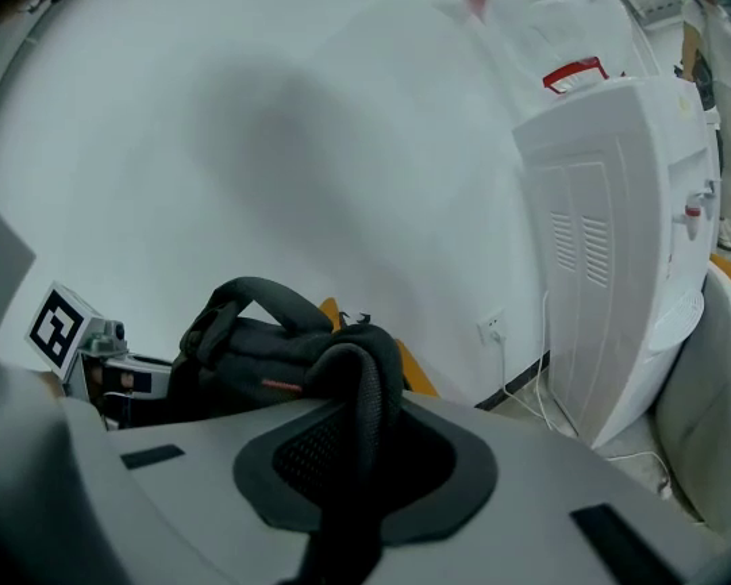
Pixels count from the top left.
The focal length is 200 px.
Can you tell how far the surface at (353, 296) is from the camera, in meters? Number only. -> 0.421
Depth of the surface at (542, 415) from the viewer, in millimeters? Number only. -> 549
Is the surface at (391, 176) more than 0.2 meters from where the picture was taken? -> Yep
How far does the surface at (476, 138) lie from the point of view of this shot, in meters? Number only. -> 0.349
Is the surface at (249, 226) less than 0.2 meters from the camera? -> Nope
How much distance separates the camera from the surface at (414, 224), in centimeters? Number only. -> 39.2
